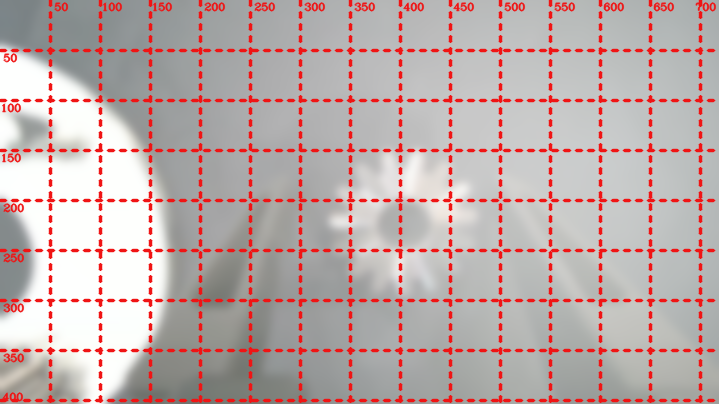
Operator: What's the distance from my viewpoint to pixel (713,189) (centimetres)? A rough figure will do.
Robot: 14 cm
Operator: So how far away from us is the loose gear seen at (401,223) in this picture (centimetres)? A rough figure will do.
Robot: 12 cm
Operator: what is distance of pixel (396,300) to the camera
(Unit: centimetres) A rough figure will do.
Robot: 14 cm
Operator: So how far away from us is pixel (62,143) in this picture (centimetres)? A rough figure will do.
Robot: 12 cm
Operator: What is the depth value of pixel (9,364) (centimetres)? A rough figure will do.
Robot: 13 cm
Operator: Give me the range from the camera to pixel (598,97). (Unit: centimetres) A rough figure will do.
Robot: 13 cm
